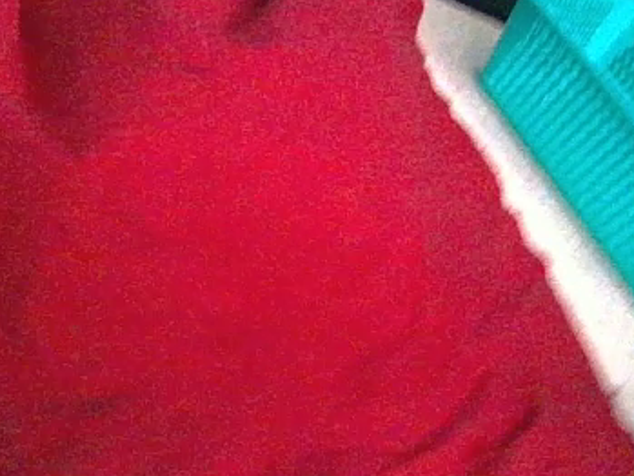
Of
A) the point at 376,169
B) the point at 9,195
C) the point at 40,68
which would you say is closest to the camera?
the point at 9,195

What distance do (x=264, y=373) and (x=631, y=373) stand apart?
32.4 cm

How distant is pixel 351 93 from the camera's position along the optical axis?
46.3 cm

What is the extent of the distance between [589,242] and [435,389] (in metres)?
0.285

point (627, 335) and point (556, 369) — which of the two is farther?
point (627, 335)

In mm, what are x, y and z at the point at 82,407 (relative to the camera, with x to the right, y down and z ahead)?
(-92, 67, 277)

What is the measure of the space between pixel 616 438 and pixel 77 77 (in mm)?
395

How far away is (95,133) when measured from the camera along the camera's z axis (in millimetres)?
333

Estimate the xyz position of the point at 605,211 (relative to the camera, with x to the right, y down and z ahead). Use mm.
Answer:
(241, -22, 597)

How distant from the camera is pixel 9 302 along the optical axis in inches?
11.14

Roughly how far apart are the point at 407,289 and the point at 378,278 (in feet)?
0.071

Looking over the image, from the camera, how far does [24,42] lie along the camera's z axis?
1.201 ft

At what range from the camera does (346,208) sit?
0.417 metres

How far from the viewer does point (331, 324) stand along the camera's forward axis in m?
0.375

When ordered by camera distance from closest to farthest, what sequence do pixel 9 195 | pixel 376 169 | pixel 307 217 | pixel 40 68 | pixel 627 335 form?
pixel 9 195 → pixel 40 68 → pixel 307 217 → pixel 376 169 → pixel 627 335

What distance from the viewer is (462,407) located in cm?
39.9

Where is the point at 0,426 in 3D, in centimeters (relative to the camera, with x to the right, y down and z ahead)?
(-11.5, 6.8, 25.4)

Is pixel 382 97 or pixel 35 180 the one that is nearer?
pixel 35 180

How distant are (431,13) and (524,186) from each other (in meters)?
0.210

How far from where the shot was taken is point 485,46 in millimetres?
722

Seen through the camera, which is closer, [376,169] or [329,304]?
[329,304]

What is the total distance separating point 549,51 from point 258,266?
36.7 centimetres

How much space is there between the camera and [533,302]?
1.609 ft
